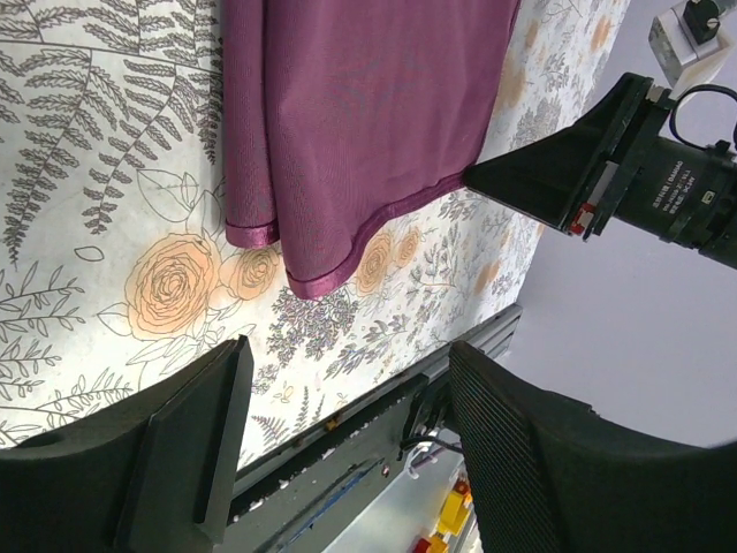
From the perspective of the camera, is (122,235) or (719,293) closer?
(122,235)

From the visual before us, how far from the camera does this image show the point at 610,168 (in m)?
0.31

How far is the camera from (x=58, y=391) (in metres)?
0.15

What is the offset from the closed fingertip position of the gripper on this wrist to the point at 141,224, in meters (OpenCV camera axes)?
(-0.064, -0.037, 0.003)

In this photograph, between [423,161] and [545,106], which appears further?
[545,106]

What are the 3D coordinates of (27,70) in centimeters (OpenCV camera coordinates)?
(-7.9, -4.7, 11.1)

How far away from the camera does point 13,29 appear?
0.11 m

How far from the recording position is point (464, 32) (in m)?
0.28

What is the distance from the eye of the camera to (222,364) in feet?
0.39

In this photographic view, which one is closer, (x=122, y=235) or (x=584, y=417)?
(x=584, y=417)

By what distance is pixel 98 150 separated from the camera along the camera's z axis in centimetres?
13.1

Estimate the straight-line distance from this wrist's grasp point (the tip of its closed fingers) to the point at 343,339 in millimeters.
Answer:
156

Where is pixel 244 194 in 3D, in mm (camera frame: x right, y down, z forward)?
(-43, -29, 171)

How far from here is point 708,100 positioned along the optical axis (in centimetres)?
65.7

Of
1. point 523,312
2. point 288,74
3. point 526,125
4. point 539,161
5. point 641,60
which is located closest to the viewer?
point 288,74

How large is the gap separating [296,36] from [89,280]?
10.0 cm

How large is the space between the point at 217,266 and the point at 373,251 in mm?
124

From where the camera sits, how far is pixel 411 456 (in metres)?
0.54

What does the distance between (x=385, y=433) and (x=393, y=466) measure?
0.08 m

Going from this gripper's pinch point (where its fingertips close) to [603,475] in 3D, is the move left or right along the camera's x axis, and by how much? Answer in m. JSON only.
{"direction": "right", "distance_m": 0.033}

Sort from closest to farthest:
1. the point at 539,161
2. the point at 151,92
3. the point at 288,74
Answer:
the point at 151,92, the point at 288,74, the point at 539,161

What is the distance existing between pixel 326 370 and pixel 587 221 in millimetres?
186

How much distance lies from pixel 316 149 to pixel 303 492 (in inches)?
9.74

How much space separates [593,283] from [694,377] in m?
0.19

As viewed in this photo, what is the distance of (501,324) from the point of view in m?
0.71

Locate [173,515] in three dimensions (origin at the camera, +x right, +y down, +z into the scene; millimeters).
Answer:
(-35, 42, 85)

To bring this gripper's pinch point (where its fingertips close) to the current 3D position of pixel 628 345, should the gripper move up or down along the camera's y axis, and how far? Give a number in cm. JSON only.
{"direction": "down", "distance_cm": 8.3}
